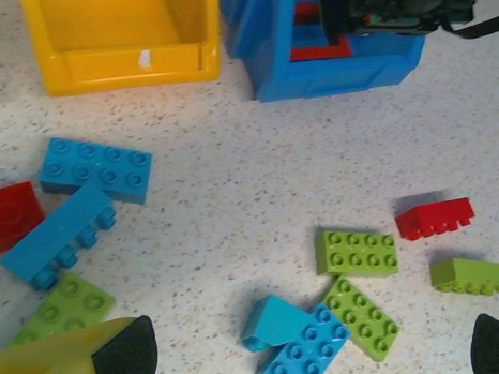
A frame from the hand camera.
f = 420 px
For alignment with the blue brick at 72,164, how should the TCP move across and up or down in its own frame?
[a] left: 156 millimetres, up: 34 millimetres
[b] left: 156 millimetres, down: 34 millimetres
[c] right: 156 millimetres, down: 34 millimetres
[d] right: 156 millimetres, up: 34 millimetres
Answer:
b
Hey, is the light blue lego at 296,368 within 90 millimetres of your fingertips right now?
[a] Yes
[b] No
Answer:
b
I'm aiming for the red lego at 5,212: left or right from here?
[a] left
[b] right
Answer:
a
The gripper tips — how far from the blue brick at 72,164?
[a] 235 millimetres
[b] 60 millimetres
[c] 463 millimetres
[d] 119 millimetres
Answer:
a
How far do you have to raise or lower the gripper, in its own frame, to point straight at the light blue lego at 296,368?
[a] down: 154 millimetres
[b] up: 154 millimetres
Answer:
a
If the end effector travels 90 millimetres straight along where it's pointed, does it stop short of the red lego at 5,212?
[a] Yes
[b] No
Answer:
a
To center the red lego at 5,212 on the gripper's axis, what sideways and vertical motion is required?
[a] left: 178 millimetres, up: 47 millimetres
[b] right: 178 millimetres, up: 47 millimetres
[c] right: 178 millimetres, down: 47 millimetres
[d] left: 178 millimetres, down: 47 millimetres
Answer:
d
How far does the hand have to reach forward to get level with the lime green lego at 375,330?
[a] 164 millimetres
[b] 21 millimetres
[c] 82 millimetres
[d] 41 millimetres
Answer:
a
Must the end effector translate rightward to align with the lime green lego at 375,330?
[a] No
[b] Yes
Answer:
b
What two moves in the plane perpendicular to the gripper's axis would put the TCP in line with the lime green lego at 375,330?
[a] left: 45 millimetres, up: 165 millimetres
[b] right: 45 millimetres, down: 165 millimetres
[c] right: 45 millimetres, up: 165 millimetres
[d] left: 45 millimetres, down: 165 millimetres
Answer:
b
